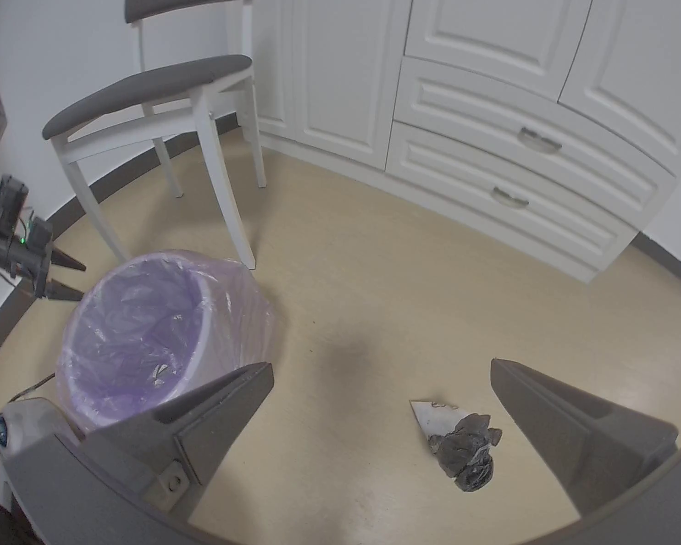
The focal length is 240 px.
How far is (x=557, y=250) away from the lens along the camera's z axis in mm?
545

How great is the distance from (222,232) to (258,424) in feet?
1.696

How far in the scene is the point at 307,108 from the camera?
2.390 ft

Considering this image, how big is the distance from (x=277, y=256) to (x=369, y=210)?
326 millimetres

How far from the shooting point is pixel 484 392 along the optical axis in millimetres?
401

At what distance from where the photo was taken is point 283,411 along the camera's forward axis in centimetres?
40.0

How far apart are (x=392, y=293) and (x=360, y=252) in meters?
0.147

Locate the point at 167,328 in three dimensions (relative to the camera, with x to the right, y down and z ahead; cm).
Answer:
(-29.0, 9.8, 35.6)

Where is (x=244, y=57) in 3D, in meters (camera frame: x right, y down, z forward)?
(-0.246, -0.487, 0.412)

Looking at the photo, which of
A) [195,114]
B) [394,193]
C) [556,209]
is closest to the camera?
[195,114]

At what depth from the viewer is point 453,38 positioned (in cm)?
35.1

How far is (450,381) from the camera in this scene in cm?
42.1

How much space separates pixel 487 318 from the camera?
1.646 feet

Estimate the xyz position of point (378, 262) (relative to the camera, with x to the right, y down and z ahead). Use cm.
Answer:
(9.7, -2.6, 60.9)

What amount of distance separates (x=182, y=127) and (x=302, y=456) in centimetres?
56.4

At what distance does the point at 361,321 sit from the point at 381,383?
0.136 m

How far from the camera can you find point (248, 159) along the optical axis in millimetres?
946

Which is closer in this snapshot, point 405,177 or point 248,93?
point 248,93

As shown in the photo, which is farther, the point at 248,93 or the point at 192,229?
the point at 192,229

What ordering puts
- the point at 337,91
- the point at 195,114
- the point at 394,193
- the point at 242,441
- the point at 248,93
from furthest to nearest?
the point at 394,193 → the point at 337,91 → the point at 248,93 → the point at 242,441 → the point at 195,114

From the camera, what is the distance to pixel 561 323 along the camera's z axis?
0.473m

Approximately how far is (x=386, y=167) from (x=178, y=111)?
61.1cm

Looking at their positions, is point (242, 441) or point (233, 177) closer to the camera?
point (242, 441)
